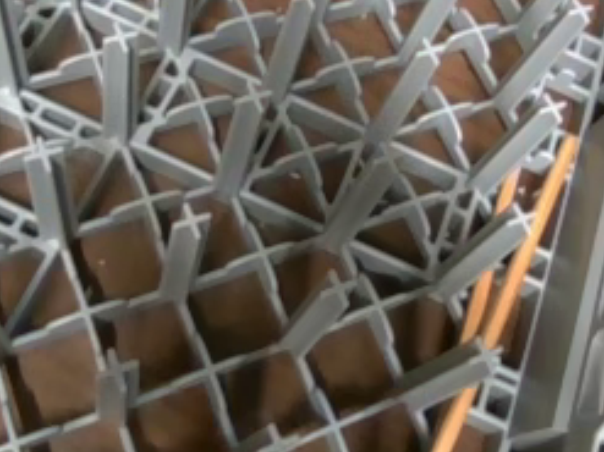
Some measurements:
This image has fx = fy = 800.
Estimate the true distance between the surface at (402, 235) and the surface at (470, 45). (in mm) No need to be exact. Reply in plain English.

The segment joining the surface at (402, 235) and the surface at (470, 45) has a length of 116 mm.

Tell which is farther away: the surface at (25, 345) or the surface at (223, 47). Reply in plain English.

Comparing the surface at (25, 345) with the surface at (223, 47), the object at greater depth is the surface at (223, 47).

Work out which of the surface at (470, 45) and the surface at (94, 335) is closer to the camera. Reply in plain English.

Between the surface at (470, 45) and the surface at (94, 335), the lens is nearest to the surface at (94, 335).

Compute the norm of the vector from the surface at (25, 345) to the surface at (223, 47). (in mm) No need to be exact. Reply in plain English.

The actual distance between the surface at (25, 345) and the surface at (223, 47) is close to 165 mm.

